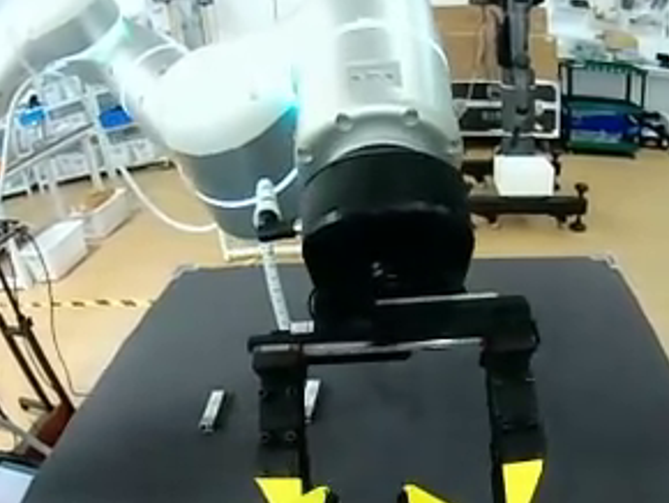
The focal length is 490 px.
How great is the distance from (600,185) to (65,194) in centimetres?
437.7

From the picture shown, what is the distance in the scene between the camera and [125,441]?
457 millimetres

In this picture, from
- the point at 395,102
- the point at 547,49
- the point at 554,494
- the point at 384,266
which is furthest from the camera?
the point at 547,49

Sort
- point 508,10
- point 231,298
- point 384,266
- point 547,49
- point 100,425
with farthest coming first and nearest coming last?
point 547,49
point 508,10
point 231,298
point 100,425
point 384,266

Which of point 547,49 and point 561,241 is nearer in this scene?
point 561,241

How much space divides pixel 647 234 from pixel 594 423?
2.254 metres

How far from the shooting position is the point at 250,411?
0.474 meters

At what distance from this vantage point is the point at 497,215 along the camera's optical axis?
2445 millimetres

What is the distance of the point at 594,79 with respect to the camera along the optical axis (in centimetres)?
331.8

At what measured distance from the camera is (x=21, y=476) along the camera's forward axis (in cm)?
89.5

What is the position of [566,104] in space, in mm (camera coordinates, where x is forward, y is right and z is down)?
(3215, 1670, -1139)

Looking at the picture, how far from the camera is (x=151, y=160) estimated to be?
174.56 inches

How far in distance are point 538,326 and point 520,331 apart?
35.6cm

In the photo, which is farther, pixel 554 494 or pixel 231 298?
pixel 231 298

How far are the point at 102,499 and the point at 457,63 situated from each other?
3.299 meters

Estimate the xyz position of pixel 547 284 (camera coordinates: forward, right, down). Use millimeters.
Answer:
(591, 276, 39)

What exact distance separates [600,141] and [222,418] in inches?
141.34

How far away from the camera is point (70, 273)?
2.795m

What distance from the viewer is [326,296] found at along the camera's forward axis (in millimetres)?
214

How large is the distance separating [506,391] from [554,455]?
23.0 centimetres

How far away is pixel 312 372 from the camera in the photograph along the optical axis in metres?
0.514

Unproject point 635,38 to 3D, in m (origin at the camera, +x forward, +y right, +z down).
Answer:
(3.179, 2.376, -1.864)

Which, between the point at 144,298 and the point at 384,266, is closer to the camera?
the point at 384,266
